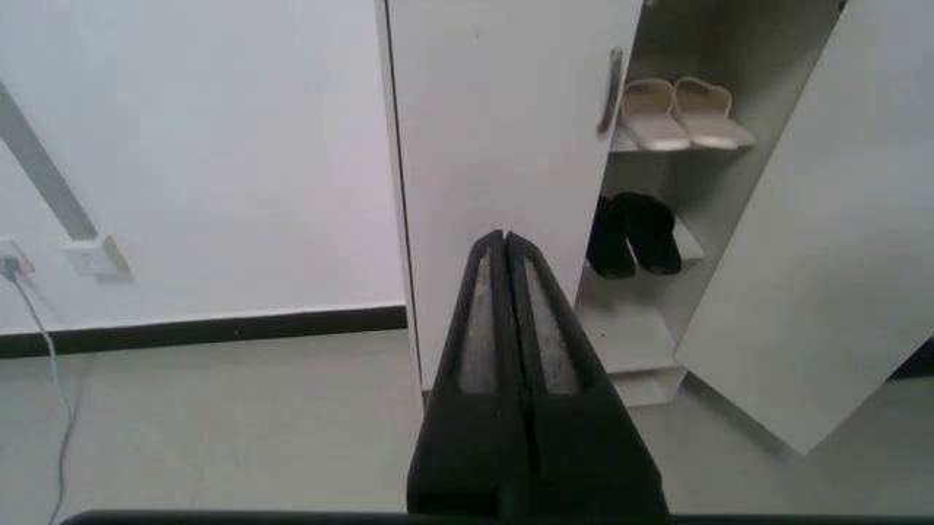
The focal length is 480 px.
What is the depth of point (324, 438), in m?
0.831
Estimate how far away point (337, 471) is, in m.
0.789
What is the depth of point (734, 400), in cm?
73.7
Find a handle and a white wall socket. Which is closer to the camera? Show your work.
Handle: at (618, 50), depth ≈ 42.8 cm
White wall socket: at (95, 257), depth ≈ 78.5 cm
Depths: 42.8 < 78.5
Closer to the camera: handle
